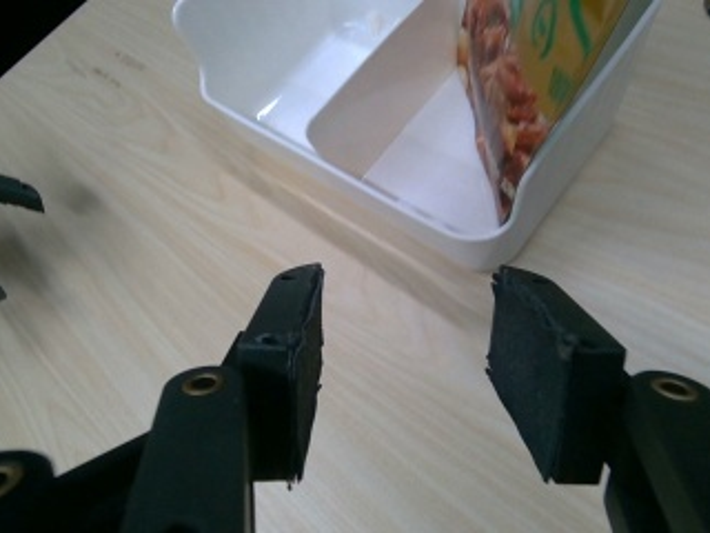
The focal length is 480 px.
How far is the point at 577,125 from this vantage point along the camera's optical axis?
0.632 feet

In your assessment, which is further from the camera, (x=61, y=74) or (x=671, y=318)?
(x=61, y=74)

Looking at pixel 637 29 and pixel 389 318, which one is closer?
pixel 637 29

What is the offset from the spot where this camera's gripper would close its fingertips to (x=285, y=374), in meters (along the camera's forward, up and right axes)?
(-0.041, -0.009, -0.021)

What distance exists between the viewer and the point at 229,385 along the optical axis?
0.068 meters

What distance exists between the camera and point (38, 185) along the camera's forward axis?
1.303 ft

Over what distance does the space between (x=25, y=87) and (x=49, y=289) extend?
0.828 ft

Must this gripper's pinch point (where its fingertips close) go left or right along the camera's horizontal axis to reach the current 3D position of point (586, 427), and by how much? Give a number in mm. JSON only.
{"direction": "right", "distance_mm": 25}

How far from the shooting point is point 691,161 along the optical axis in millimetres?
247

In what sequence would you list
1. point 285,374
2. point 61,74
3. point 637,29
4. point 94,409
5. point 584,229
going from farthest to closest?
1. point 61,74
2. point 94,409
3. point 584,229
4. point 637,29
5. point 285,374

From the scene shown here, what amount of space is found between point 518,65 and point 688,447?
166 millimetres

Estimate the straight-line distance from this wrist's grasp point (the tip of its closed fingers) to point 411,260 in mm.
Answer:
157

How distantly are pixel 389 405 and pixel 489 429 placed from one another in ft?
0.158

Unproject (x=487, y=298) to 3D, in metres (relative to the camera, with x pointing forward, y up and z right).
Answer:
(0.246, -0.016, 0.068)

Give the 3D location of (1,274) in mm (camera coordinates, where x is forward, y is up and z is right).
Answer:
(363, -6, -266)

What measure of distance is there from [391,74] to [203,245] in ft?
0.522

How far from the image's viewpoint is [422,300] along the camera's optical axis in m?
0.255

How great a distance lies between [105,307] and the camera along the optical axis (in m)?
0.318

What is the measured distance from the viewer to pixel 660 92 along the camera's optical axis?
26.9cm

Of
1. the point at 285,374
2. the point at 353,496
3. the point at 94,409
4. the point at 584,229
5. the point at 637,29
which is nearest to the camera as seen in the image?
the point at 285,374

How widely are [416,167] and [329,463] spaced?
0.565 feet

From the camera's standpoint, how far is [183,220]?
13.03 inches

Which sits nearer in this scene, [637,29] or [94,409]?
[637,29]

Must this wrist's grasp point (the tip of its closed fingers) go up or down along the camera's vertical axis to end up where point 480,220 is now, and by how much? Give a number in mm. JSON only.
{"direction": "up", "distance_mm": 31}

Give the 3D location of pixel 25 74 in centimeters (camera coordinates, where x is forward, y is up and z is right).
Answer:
(48.0, 19.1, -32.7)

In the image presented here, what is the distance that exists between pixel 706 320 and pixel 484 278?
0.099m

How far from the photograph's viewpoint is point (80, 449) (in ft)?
0.909
